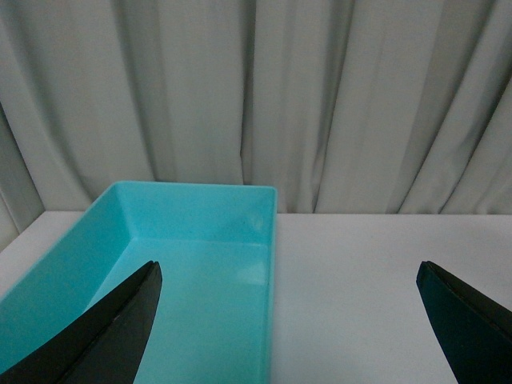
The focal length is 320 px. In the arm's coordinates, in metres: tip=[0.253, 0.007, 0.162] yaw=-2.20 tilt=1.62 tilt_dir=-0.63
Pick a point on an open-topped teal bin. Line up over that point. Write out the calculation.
Open-topped teal bin: at (73, 265)
Spot straight below the gripper: below the picture
Error right in the picture ≈ -0.220 m
Error up in the picture ≈ 0.212 m
Picture right, in the arm's axes = (cos(yaw), sin(yaw)) = (cos(-2.20), sin(-2.20)) = (-0.589, -0.808)
Picture up, in the arm's axes = (-sin(yaw), cos(yaw)) = (0.808, -0.589)
Move = error right * picture right + error up * picture up = -0.220 * (-0.589, -0.808) + 0.212 * (0.808, -0.589) = (0.301, 0.053) m
New position = tip + move = (0.253, 0.007) + (0.301, 0.053) = (0.554, 0.060) m
Distance to move = sqrt(0.301^2 + 0.053^2) = 0.306 m
Lined up already (within 0.02 m)? 0.306 >= 0.02, so no
